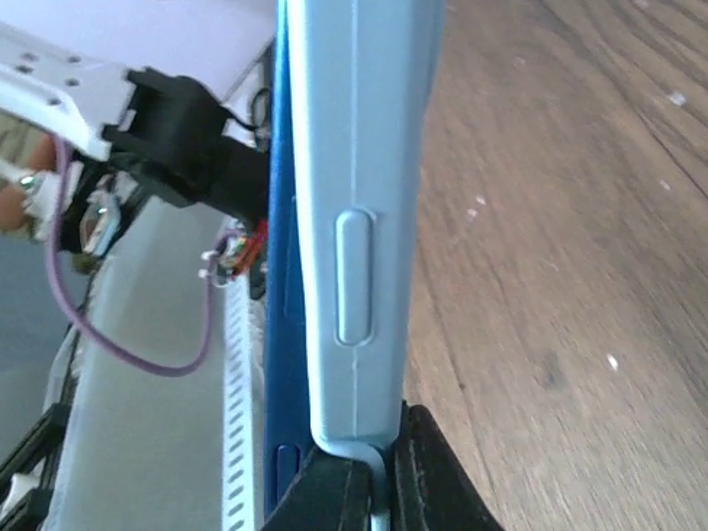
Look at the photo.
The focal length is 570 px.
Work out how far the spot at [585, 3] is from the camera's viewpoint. 30.6 centimeters.
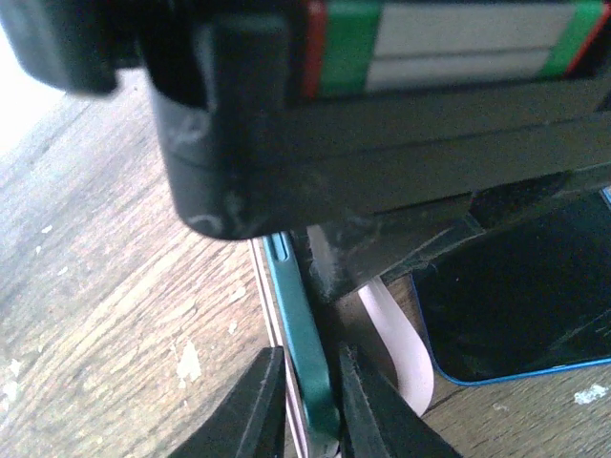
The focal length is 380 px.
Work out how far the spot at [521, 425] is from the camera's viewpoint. 11.6 centimeters.
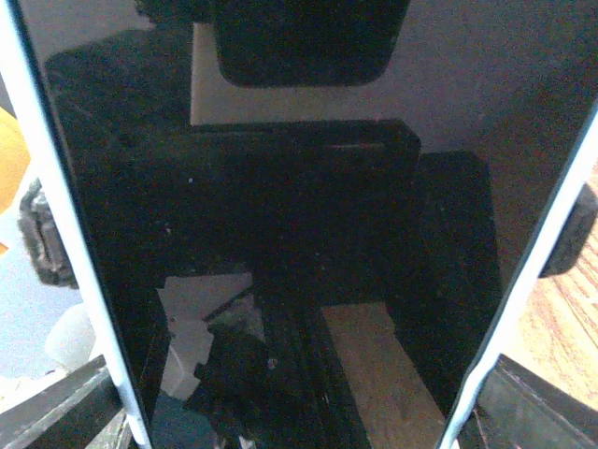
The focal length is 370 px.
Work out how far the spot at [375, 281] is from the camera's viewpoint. 6.6 centimeters.
